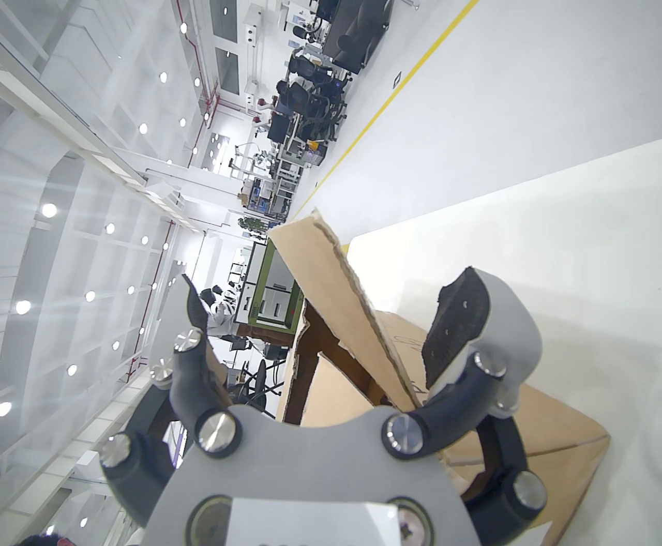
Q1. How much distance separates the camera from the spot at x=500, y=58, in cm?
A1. 106.4

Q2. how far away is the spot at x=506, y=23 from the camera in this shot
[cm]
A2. 105.3

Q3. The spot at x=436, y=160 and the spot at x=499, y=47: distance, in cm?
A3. 59.6

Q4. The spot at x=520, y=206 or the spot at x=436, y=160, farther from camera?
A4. spot at x=436, y=160

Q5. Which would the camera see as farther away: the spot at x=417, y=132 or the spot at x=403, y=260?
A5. spot at x=417, y=132

